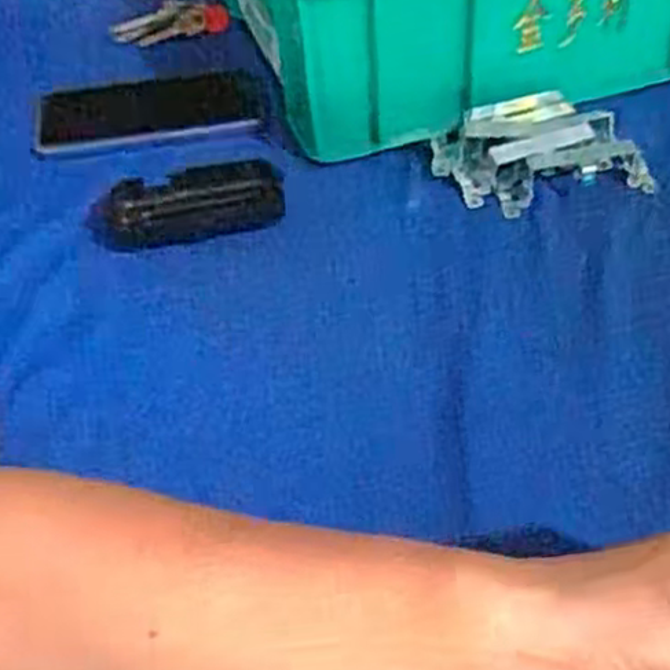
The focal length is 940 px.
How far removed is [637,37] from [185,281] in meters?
0.36

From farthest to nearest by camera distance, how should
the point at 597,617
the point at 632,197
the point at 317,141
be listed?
the point at 317,141
the point at 632,197
the point at 597,617

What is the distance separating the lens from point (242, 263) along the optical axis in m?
0.62

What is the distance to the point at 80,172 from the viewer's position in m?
0.67

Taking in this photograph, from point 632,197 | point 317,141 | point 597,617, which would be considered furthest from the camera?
point 317,141

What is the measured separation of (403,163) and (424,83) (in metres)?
0.06

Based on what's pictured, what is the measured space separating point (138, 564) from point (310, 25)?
398mm

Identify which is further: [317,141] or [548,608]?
[317,141]

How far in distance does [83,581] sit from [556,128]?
1.429ft

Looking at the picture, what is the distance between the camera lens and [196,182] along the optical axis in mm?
644

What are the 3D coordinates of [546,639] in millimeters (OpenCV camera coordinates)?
(74, 107, 316)

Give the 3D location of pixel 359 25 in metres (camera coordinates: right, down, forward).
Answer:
(0.016, -0.194, 0.617)

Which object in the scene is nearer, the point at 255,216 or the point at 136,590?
the point at 136,590

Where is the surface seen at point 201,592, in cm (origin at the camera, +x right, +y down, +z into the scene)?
(-4.9, 9.5, 33.8)

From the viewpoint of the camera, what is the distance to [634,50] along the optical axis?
682mm

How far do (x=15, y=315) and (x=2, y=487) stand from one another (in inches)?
11.15

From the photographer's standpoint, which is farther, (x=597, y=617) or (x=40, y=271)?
(x=40, y=271)

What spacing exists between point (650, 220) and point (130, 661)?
1.445 ft

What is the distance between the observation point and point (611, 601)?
0.31 m

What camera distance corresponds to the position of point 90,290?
2.036 ft

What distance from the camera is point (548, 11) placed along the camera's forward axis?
2.101 ft

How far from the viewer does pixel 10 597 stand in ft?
1.09

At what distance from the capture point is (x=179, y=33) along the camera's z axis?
0.81m
